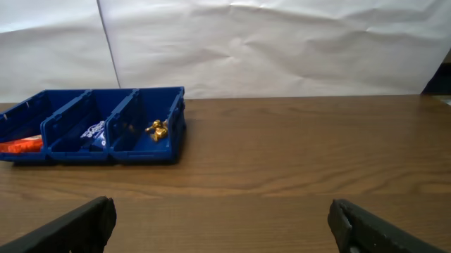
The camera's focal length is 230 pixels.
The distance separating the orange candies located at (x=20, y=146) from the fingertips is 0.43 meters.
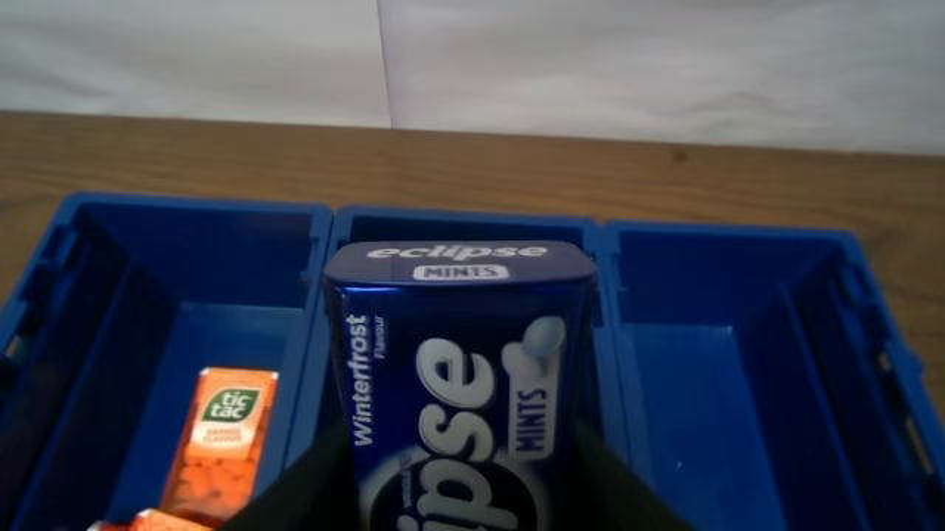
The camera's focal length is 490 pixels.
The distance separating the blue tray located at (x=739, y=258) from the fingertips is 0.15 meters.
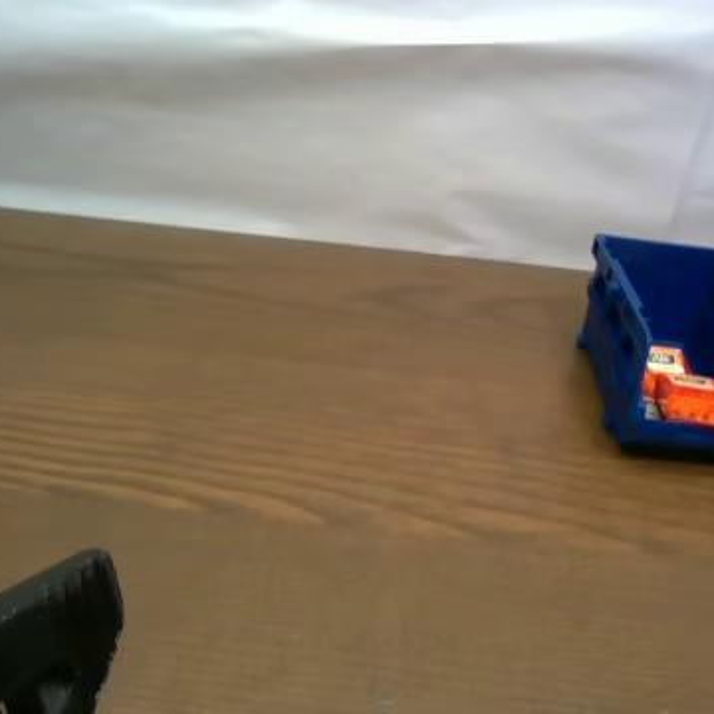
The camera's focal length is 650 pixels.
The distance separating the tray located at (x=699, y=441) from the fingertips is 0.32 meters.
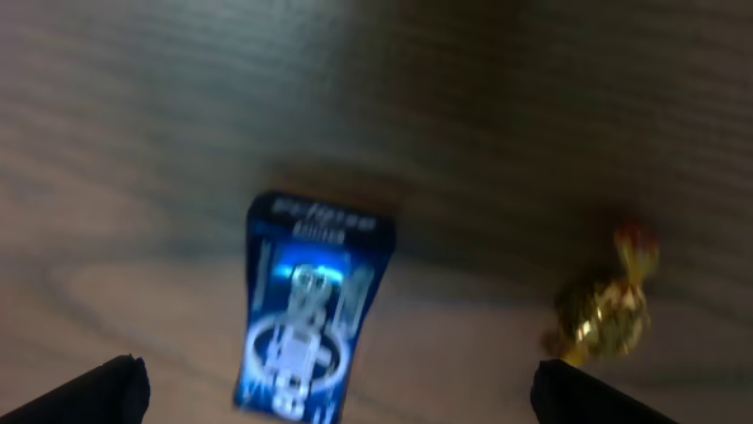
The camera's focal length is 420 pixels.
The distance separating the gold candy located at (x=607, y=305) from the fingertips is 0.08 meters.
